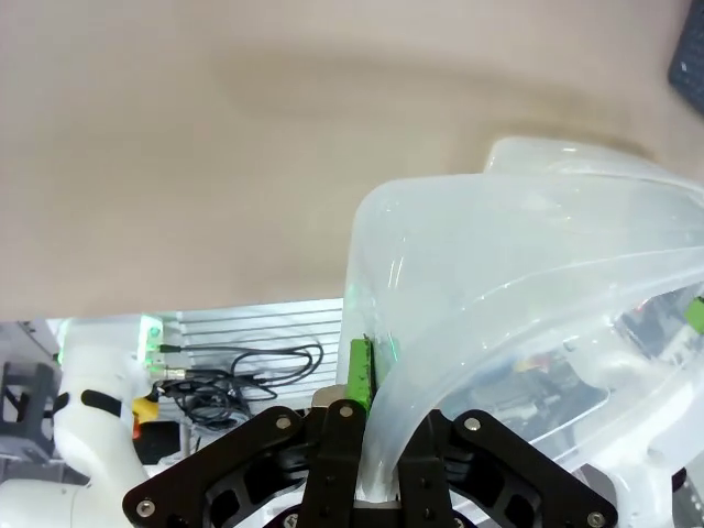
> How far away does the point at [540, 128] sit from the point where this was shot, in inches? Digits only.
14.2
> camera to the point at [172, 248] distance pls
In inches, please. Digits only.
13.9
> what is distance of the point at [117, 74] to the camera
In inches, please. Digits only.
9.4
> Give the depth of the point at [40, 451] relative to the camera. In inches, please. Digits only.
52.2
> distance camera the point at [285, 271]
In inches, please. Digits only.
16.0
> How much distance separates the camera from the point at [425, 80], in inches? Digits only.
12.0
